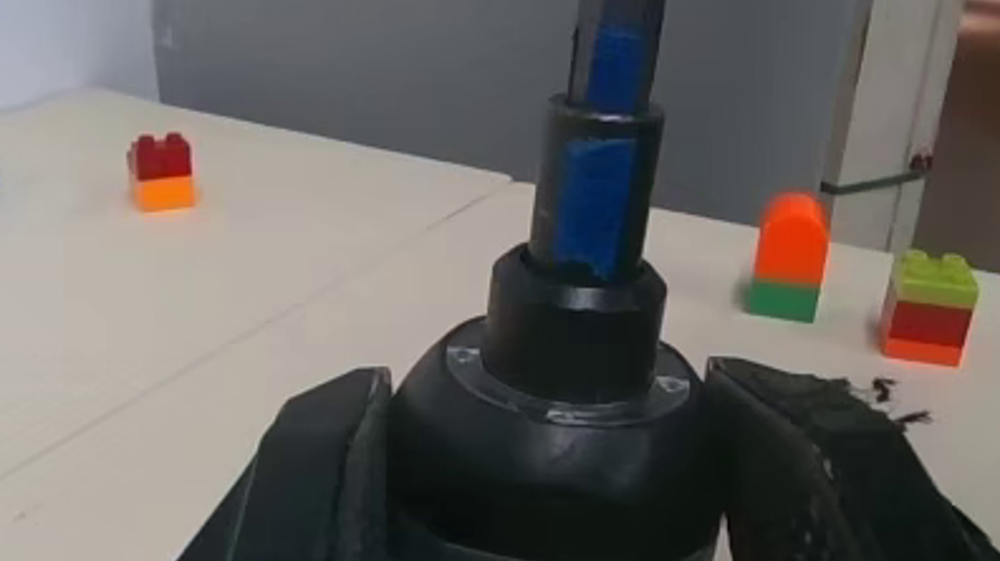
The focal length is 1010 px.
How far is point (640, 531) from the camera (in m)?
0.087
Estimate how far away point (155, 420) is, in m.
0.383
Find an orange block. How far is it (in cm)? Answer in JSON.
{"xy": [796, 238], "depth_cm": 46.7}
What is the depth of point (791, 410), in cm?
8.3
